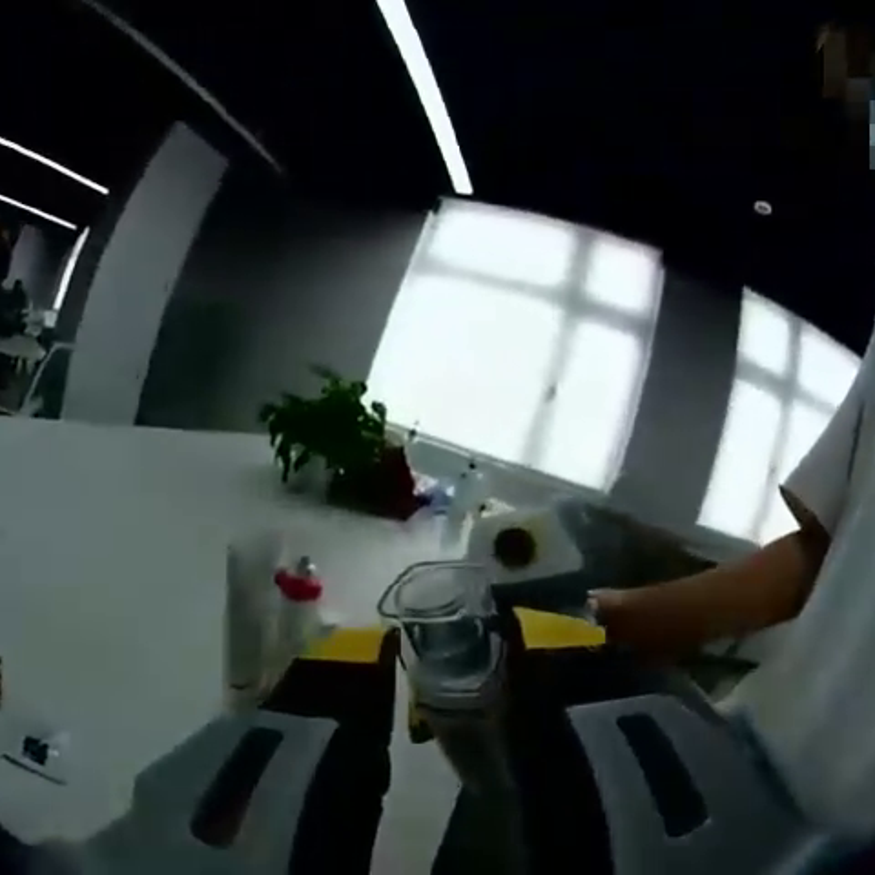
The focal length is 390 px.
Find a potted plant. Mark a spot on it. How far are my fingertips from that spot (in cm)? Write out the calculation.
Where the fingertips would meet: at (430, 586), depth ≈ 12.4 cm
Potted plant: at (330, 429), depth ≈ 99.5 cm
Ahead = object depth - fingertip depth = 99.5 - 12.4 = 87.1 cm
Right of the fingertips ≈ -28.2 cm
Down from the fingertips ≈ -7.2 cm
Total distance = √(ahead² + right² + down²) = √(87.1² + (-28.2)² + (-7.2)²) = 91.8 cm
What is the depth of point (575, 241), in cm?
236.4
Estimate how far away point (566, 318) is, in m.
2.39
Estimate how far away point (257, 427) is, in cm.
275.9
